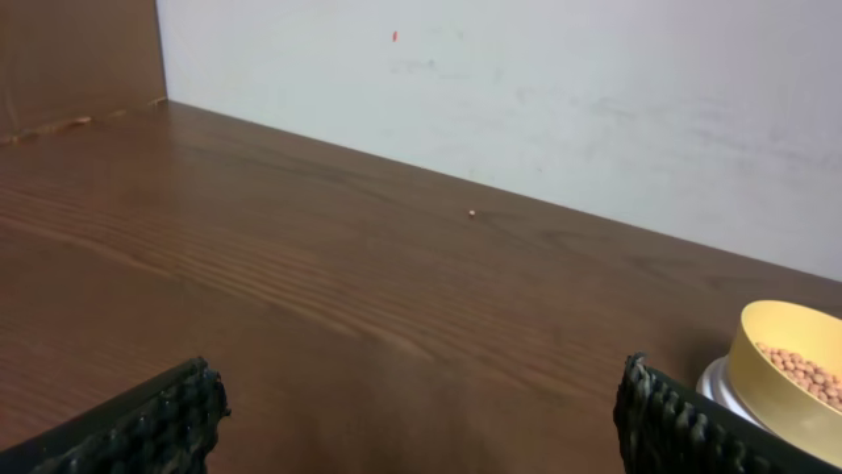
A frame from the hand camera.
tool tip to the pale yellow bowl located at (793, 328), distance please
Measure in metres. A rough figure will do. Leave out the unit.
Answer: 0.35
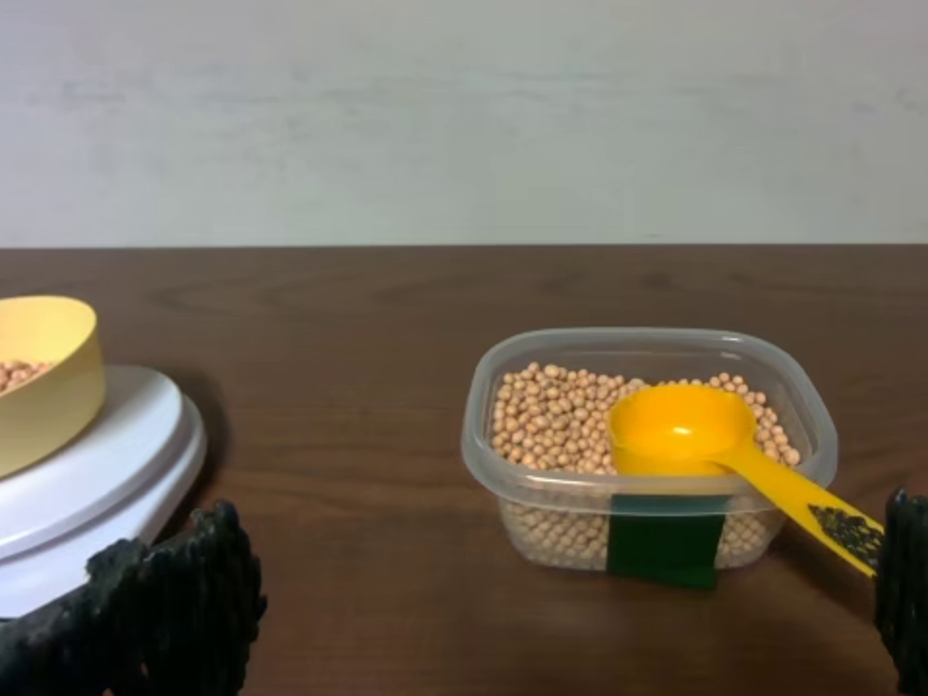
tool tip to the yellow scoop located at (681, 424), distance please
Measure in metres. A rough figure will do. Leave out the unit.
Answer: 0.20
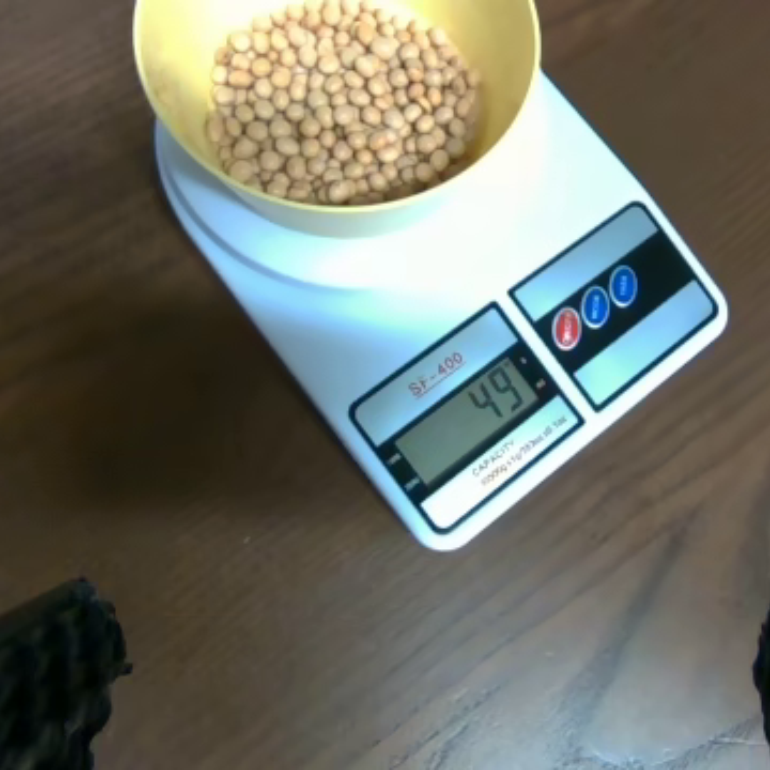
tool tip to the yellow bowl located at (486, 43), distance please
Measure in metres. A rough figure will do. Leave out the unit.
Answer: 0.20
